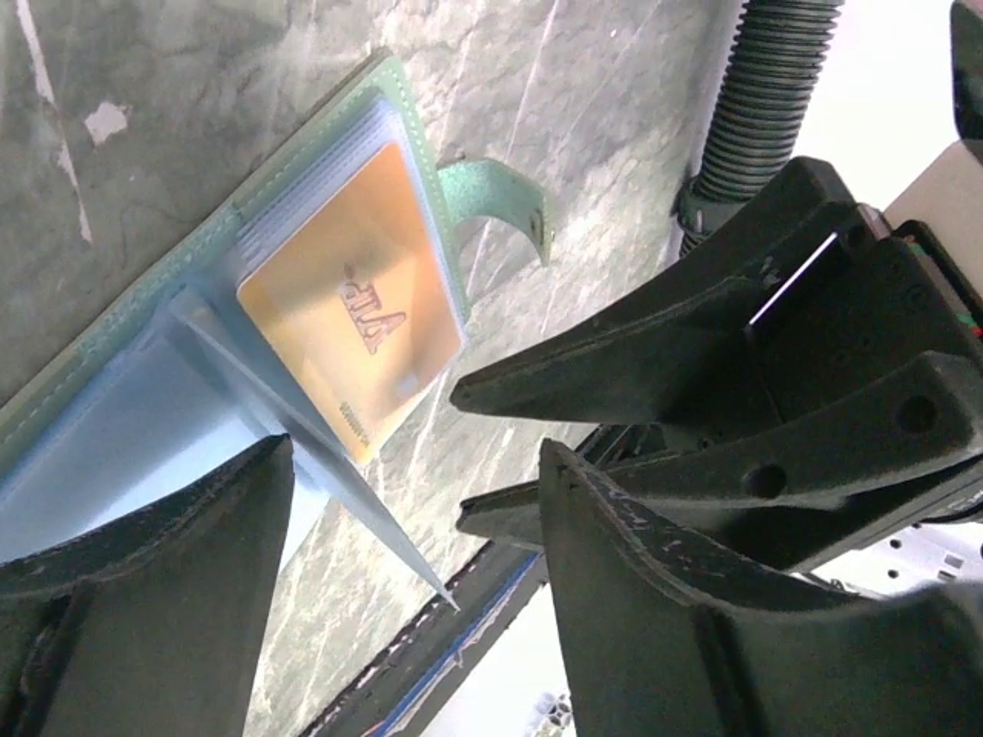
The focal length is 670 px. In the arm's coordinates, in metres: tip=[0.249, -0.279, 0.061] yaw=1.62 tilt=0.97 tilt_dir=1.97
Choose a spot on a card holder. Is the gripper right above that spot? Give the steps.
Card holder: at (168, 387)
Where the gripper would land: (297, 391)
Offset right in the picture ≈ -0.031 m
Offset up in the picture ≈ 0.018 m
Picture right, in the arm's axes = (cos(yaw), sin(yaw)) = (cos(1.62), sin(1.62)) = (-0.049, 0.999)
Picture up, in the arm's axes = (-sin(yaw), cos(yaw)) = (-0.999, -0.049)
Move = offset right · picture right + offset up · picture up = -0.031 · (-0.049, 0.999) + 0.018 · (-0.999, -0.049) = (-0.016, -0.032) m
Target = tip + move = (0.249, -0.279) + (-0.016, -0.032) = (0.233, -0.311) m
Length of the move = √((-0.016)² + (-0.032)²) = 0.036 m
Lined up (within 0.02 m)? 0.036 ≥ 0.02, so no
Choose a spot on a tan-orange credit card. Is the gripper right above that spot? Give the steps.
Tan-orange credit card: at (344, 300)
Where the gripper would land: (297, 391)
Offset right in the picture ≈ 0.018 m
Offset up in the picture ≈ 0.019 m
Picture right, in the arm's axes = (cos(yaw), sin(yaw)) = (cos(1.62), sin(1.62)) = (-0.049, 0.999)
Picture up, in the arm's axes = (-sin(yaw), cos(yaw)) = (-0.999, -0.049)
Move = offset right · picture right + offset up · picture up = 0.018 · (-0.049, 0.999) + 0.019 · (-0.999, -0.049) = (-0.020, 0.017) m
Target = tip + move = (0.249, -0.279) + (-0.020, 0.017) = (0.229, -0.262) m
Length of the move = √((-0.020)² + 0.017²) = 0.026 m
Lined up (within 0.02 m)? 0.026 ≥ 0.02, so no
